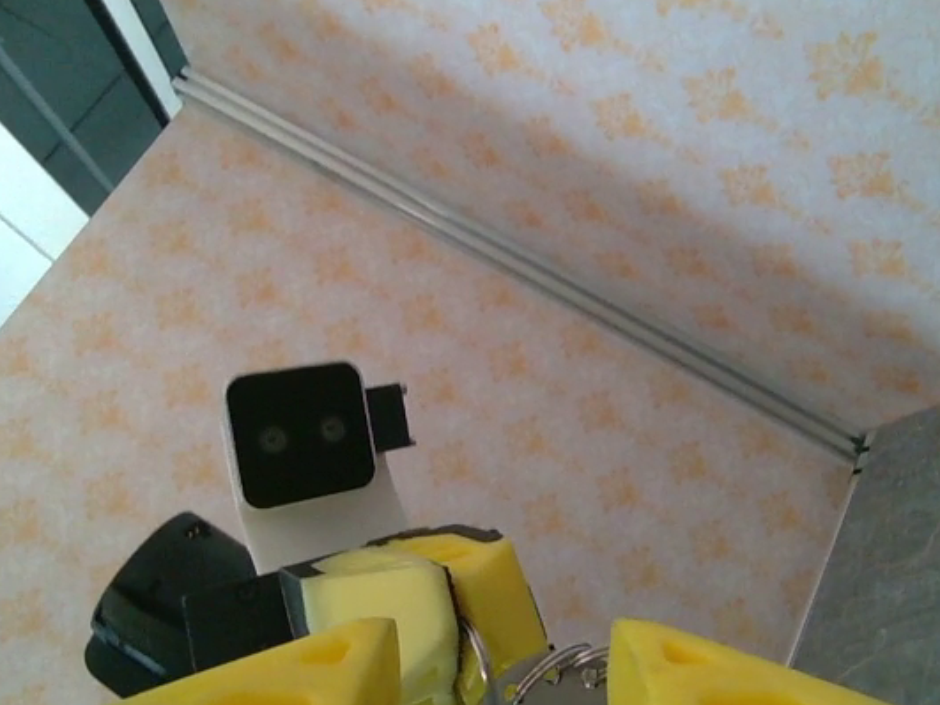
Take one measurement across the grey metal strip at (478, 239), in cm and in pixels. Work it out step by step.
Actual span ~ 95.1 cm
Endpoints: (180, 77), (857, 445)
Span in pixels = sqrt((857 - 180)**2 + (445 - 77)**2) = 771 px
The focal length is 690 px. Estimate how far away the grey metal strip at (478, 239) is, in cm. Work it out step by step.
Distance from the camera = focal length * actual span / span in pixels = 690 * 95.1 / 771 = 85.1 cm
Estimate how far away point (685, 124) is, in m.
0.554
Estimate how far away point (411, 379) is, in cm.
81.9
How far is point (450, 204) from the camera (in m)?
0.848
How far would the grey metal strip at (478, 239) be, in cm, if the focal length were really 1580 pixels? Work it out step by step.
Distance from the camera = focal length * actual span / span in pixels = 1580 * 95.1 / 771 = 194.9 cm
